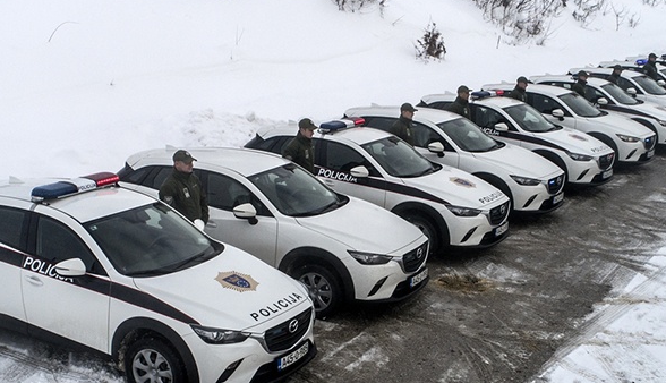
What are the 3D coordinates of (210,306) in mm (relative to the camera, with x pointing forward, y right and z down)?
(5742, -997, 933)

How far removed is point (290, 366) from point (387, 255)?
6.47 ft

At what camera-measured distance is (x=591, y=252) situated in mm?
9912

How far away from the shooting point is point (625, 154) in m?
14.1

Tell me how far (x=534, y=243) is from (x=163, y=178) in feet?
17.4

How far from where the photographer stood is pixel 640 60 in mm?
20471

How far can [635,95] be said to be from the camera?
17.2 m

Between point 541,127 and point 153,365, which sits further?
point 541,127

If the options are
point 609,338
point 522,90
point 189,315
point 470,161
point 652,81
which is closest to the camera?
point 189,315

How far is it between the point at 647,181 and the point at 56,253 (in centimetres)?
1145

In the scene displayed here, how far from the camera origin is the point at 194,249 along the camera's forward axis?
6640 millimetres

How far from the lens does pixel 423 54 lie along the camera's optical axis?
2153 centimetres

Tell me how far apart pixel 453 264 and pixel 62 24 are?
36.3ft

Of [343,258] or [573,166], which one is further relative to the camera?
[573,166]

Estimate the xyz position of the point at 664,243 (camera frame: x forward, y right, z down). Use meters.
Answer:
(10.29, 4.83, 0.75)

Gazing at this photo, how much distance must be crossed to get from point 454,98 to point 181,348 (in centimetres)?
900

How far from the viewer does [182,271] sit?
621 cm

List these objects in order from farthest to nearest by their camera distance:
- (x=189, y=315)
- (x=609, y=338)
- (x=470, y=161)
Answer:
1. (x=470, y=161)
2. (x=609, y=338)
3. (x=189, y=315)

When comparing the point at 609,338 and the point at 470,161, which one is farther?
the point at 470,161

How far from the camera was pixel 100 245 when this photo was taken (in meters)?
6.17

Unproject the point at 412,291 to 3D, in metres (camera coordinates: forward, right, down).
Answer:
(7.74, 0.87, 1.10)

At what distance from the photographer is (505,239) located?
10.3 metres

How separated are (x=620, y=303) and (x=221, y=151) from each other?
5.12 metres
